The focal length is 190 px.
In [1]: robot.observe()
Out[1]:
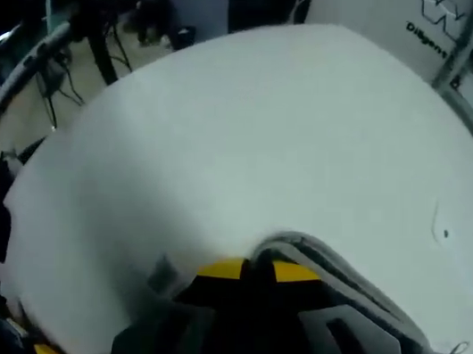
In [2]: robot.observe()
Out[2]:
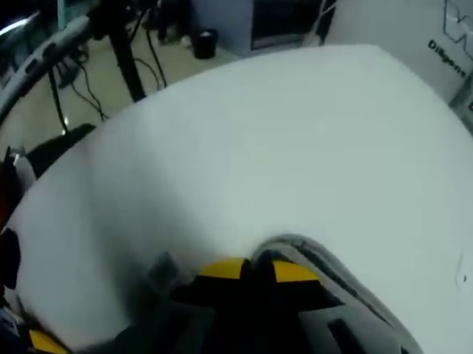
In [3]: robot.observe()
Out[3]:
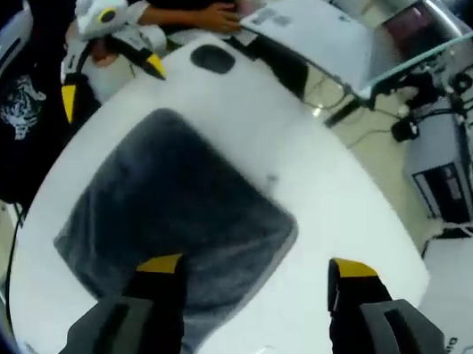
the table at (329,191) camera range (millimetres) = 351
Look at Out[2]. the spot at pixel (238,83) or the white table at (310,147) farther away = spot at pixel (238,83)
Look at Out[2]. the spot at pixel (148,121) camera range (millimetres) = 192
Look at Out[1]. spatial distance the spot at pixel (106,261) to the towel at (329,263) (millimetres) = 172
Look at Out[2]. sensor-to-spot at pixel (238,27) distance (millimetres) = 1510
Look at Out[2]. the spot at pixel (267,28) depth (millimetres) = 1524
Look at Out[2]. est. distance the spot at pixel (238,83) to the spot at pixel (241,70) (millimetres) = 39
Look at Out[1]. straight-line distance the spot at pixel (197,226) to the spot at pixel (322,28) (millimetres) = 624
